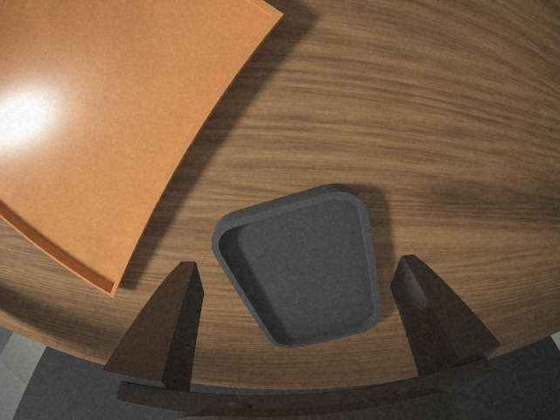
* **sideways move to the tray at column 303, row 264:** 0.010 meters right
* **sideways move to the tray at column 87, row 112:** 0.109 meters left
* **sideways move to the spot at column 330, row 87:** 0.019 meters right
* **sideways move to the spot at column 73, row 98:** 0.119 meters left
